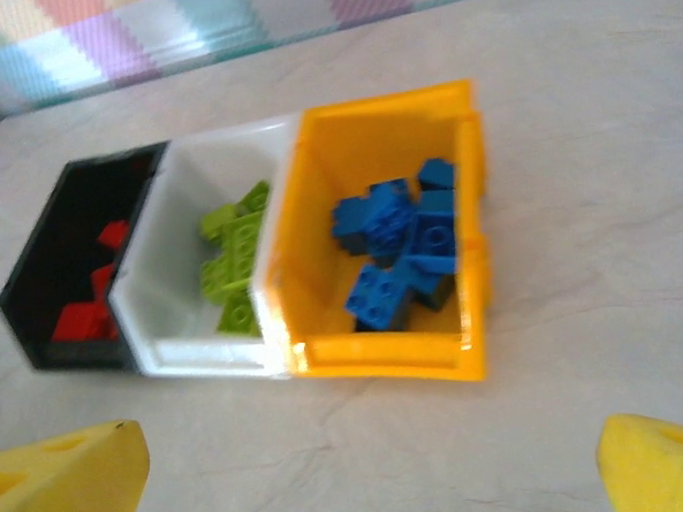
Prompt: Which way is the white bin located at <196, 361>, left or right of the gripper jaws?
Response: left

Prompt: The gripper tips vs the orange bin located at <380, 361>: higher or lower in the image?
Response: lower

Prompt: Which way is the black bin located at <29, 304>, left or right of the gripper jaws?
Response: left

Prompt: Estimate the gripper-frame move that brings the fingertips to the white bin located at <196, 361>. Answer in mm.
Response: left 116 mm; down 119 mm; forward 181 mm

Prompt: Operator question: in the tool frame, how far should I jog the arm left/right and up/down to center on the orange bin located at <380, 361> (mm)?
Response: right 8 mm; down 91 mm

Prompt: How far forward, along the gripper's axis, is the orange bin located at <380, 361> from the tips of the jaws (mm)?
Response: 145 mm

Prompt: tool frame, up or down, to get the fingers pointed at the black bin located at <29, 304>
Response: down

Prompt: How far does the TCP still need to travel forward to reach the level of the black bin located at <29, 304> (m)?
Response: 0.243 m

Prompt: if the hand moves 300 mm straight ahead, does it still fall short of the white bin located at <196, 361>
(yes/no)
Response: no

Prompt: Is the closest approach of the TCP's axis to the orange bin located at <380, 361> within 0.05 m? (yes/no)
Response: no

